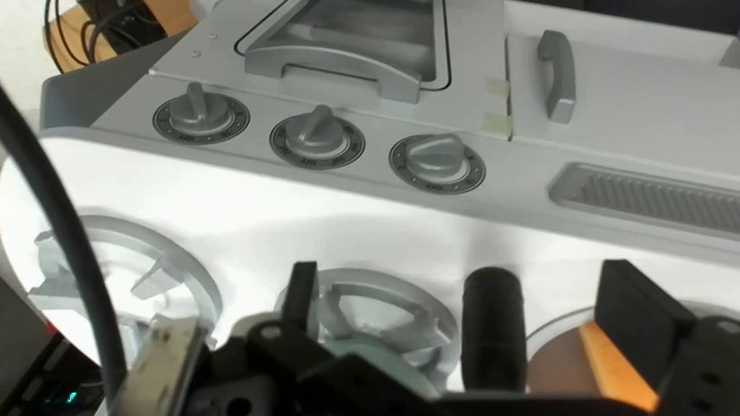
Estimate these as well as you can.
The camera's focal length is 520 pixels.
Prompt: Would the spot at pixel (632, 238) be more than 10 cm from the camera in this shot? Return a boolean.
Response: True

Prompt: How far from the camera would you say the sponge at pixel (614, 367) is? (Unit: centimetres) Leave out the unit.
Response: 29.3

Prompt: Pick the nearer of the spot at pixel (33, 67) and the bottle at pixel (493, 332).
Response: bottle at pixel (493, 332)

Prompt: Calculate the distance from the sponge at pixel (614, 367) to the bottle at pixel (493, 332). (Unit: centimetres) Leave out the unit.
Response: 8.2

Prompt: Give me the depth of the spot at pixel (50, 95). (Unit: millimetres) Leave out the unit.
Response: 361

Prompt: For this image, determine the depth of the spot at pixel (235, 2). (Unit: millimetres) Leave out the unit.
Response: 460

